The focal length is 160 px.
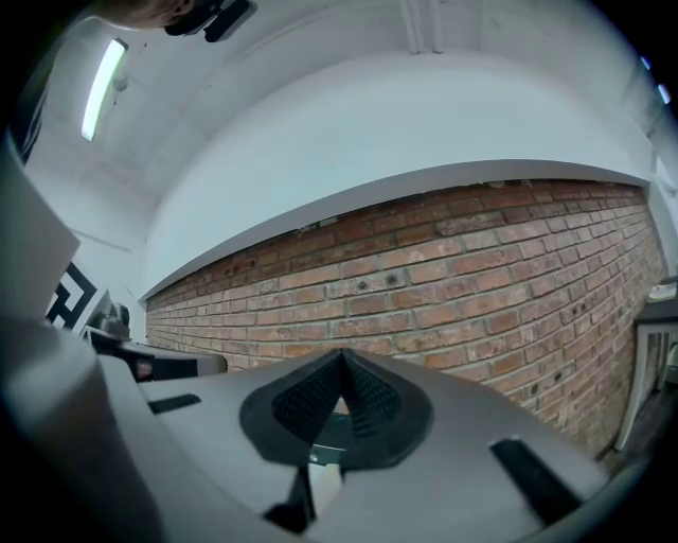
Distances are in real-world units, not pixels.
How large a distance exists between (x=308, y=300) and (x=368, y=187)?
1.265 feet

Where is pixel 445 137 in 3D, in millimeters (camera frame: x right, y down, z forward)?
(299, -386, 330)

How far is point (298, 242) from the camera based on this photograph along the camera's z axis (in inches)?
23.03

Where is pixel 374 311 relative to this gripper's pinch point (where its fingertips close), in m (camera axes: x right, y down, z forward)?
(0.101, 0.059, 0.333)

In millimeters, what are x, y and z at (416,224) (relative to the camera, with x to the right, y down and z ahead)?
(232, -145, 454)

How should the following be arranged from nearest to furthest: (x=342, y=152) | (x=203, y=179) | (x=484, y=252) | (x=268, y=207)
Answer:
(x=484, y=252) < (x=342, y=152) < (x=268, y=207) < (x=203, y=179)

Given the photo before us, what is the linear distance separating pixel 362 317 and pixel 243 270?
56.6 centimetres

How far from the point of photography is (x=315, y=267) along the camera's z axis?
1.758 ft

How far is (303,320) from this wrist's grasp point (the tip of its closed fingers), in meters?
0.430

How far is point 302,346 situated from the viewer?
0.485 m

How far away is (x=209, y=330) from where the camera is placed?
67.6 cm

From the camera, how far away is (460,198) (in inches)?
16.56

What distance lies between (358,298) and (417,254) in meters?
0.216

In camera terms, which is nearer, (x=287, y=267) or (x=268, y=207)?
(x=268, y=207)

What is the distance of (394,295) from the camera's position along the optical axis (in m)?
0.432

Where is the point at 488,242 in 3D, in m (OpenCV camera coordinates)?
(0.435, -0.086, 0.369)

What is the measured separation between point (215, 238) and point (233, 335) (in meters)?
0.430

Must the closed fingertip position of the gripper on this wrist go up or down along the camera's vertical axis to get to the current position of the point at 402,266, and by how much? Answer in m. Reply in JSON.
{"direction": "up", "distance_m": 0.067}

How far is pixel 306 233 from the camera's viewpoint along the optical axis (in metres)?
0.580

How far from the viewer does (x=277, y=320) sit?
0.540 metres

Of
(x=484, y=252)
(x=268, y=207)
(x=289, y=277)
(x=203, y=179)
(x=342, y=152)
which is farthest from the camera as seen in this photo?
(x=203, y=179)

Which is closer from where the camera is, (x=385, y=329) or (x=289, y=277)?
(x=385, y=329)

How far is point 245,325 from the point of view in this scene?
590 millimetres

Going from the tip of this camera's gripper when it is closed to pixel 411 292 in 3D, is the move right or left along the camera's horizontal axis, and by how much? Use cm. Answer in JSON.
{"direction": "right", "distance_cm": 20.1}

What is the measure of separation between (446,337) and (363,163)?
0.521m

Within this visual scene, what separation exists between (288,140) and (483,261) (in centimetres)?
85.7

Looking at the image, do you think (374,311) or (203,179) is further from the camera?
(203,179)
